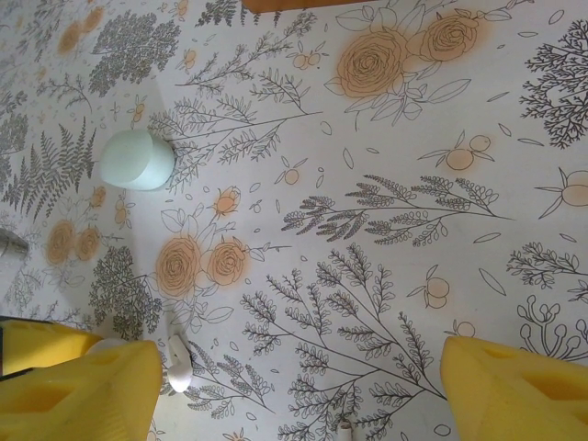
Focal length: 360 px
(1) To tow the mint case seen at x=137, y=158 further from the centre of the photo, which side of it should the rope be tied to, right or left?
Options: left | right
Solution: left
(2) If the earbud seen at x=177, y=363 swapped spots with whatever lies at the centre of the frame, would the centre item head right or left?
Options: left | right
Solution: left
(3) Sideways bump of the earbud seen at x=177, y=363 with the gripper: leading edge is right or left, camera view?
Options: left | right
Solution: left
